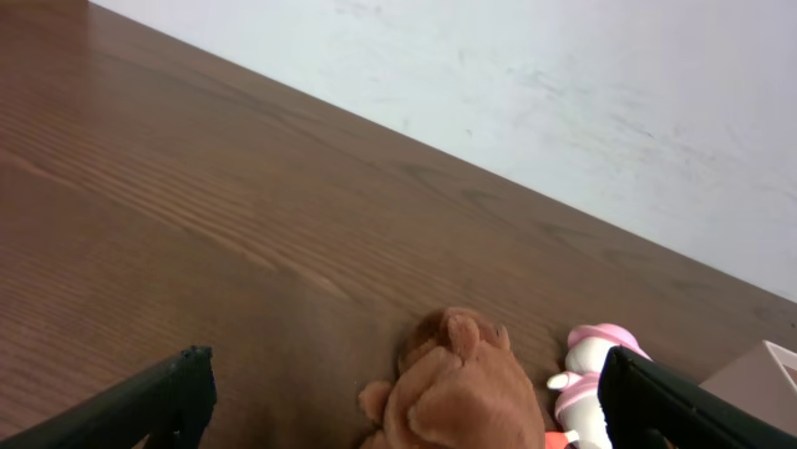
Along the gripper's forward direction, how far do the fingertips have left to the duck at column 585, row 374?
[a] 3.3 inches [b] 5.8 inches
b

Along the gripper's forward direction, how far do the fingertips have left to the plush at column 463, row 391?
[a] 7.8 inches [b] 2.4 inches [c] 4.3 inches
b

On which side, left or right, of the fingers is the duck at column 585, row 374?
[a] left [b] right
b

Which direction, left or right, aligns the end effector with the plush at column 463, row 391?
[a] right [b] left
a

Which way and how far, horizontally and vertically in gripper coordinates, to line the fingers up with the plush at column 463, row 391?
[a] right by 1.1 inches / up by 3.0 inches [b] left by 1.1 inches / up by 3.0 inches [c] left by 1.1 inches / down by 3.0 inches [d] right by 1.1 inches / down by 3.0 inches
d

